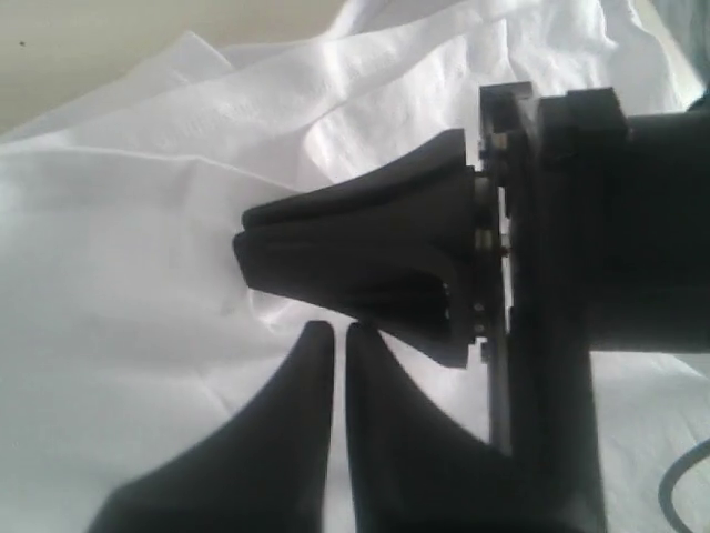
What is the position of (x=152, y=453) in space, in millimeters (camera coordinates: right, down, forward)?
(-65, 69, 179)

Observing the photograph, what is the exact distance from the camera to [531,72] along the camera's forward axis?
0.946ft

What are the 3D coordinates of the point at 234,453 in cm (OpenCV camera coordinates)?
(-1.4, 2.5, 6.6)

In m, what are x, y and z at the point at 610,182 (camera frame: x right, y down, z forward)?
(0.049, -0.011, 0.105)

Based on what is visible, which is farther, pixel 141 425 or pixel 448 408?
pixel 448 408

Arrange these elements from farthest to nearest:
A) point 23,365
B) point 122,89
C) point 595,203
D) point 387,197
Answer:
point 122,89 > point 23,365 > point 387,197 > point 595,203

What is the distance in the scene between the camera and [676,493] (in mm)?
275

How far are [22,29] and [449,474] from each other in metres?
0.22

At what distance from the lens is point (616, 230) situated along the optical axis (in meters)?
0.10

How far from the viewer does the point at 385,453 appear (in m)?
0.07

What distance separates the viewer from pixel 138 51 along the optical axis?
0.22m

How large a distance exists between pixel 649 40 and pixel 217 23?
28.3 cm

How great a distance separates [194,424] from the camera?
0.19 m

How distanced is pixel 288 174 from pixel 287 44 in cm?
8.2

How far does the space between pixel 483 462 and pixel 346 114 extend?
0.643 ft

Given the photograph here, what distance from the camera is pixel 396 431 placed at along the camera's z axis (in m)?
0.07

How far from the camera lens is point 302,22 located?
0.871ft

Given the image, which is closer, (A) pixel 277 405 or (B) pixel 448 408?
(A) pixel 277 405

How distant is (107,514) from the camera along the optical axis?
2.03 inches

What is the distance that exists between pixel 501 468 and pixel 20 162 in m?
0.18

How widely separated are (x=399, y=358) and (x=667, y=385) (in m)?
0.16

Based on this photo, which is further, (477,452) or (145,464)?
(145,464)

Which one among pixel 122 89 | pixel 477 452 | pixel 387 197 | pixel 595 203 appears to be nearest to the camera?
pixel 477 452
